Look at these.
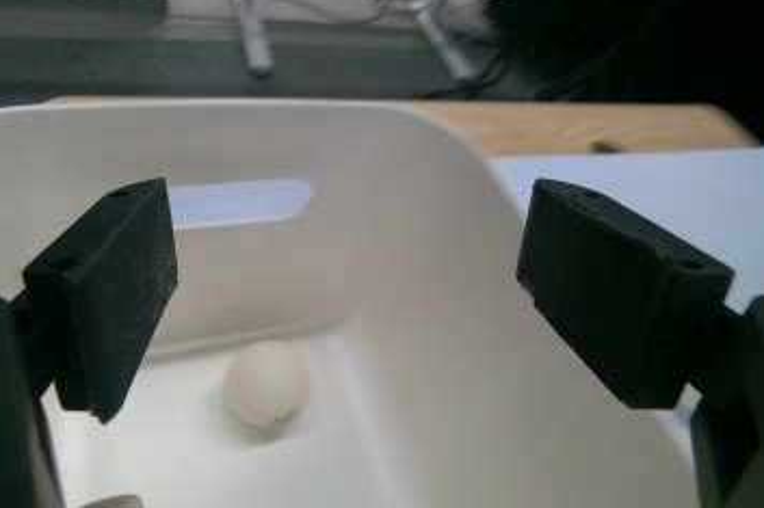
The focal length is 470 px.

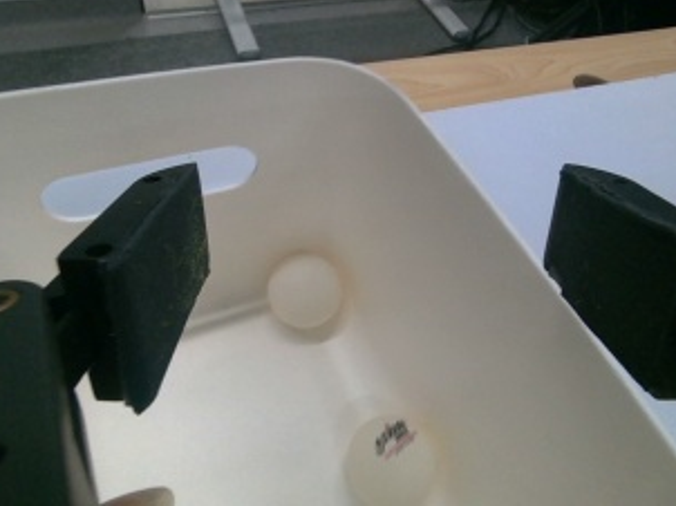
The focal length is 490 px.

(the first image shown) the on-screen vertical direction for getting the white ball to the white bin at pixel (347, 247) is up
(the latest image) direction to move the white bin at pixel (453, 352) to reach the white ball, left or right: left
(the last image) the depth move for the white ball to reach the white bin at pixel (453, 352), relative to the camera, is closer
